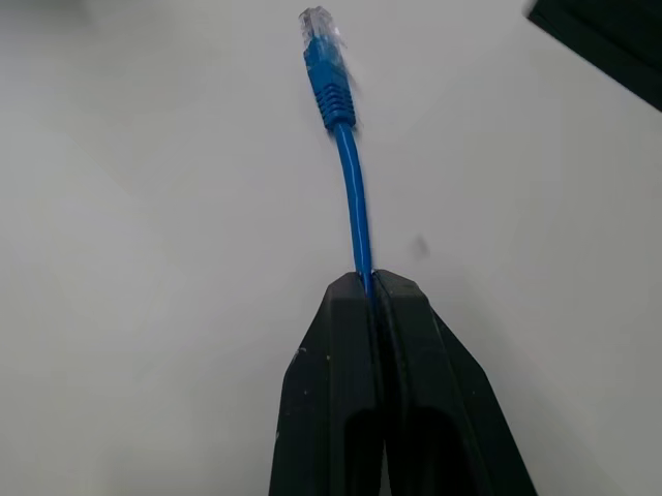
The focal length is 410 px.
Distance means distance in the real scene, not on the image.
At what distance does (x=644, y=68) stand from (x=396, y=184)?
10.2 cm

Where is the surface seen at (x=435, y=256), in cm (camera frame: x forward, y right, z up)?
(11.7, 3.1, -0.3)

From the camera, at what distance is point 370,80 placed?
144 millimetres

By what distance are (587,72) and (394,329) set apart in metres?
0.154

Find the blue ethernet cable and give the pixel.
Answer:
[354, 212]

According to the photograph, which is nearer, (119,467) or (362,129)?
(119,467)

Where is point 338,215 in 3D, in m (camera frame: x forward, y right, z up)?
(0.120, 0.004, 0.009)

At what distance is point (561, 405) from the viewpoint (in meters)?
0.103

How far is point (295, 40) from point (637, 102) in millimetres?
133

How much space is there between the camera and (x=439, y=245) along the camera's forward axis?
11.8cm

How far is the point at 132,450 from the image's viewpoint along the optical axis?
9.2 centimetres

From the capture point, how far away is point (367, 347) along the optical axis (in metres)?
0.065

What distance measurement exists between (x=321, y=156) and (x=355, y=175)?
15 millimetres

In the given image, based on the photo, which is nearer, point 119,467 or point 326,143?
point 119,467

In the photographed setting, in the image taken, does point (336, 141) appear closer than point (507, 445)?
No

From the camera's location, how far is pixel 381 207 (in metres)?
0.122

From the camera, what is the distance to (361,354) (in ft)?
0.210

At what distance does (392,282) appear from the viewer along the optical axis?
8.5 cm
